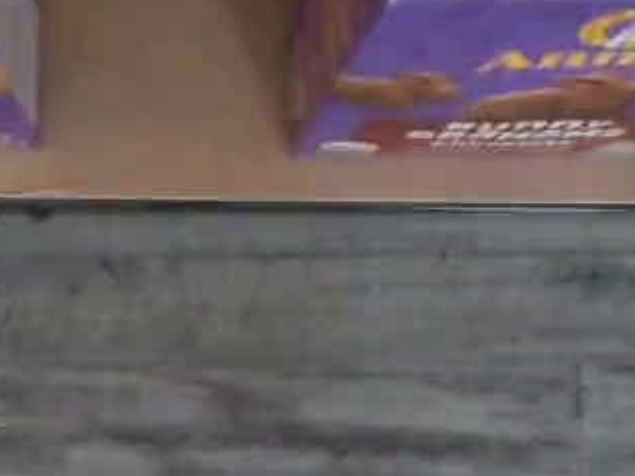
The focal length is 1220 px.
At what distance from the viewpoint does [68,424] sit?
509 millimetres

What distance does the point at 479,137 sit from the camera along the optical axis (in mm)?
425

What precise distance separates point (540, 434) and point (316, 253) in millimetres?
123

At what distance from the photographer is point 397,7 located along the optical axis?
0.906ft

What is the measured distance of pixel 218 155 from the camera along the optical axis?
1.512ft

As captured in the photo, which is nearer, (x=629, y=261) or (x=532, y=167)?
(x=532, y=167)

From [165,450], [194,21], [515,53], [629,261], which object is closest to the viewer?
[515,53]

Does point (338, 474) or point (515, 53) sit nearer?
point (515, 53)

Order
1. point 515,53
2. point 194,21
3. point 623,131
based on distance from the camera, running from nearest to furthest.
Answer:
1. point 515,53
2. point 623,131
3. point 194,21

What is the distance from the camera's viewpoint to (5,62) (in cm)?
34.4

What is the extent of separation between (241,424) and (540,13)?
0.278 meters

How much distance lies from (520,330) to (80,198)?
20.3 centimetres

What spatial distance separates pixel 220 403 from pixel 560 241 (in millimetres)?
164

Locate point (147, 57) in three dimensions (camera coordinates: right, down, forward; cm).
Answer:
(-6.4, -6.8, 46.0)

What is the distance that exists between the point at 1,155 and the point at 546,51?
8.59 inches

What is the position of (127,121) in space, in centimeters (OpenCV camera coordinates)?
(-7.1, -4.4, 45.7)

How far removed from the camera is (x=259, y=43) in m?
0.467

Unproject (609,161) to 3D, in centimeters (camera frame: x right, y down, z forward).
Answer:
(10.9, -2.8, 47.7)

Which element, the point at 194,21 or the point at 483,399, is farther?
the point at 483,399

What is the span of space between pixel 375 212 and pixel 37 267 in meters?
0.148

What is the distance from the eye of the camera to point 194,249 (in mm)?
525

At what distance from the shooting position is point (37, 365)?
1.673 ft

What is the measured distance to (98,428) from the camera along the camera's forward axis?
1.675 feet
